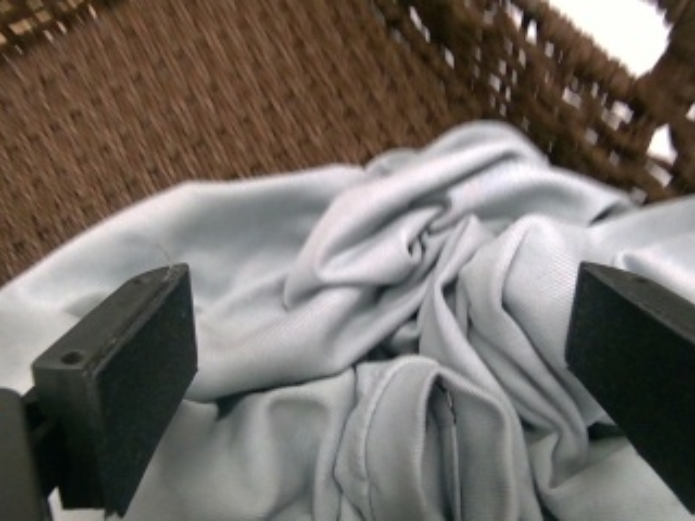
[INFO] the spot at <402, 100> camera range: 212mm
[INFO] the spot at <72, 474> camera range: 63mm
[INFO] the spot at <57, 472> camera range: 61mm
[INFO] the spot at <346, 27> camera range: 227mm
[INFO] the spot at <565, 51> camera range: 155mm
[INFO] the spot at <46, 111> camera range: 221mm
